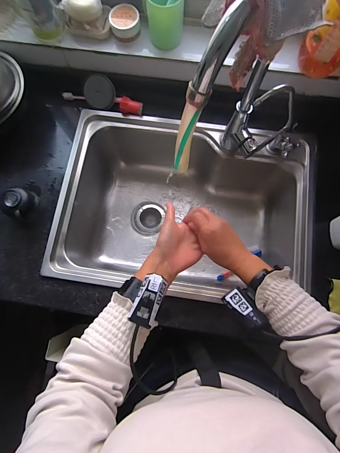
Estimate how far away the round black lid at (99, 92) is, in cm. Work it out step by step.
Opposite edges: (99, 74), (99, 109)
Real size: about 9.3 cm
Size in the image = 109 - 74 = 35 px
Focal length: about 250 px
Distance = focal length * real size / size in the image = 250 * 9.3 / 35 = 66.4 cm
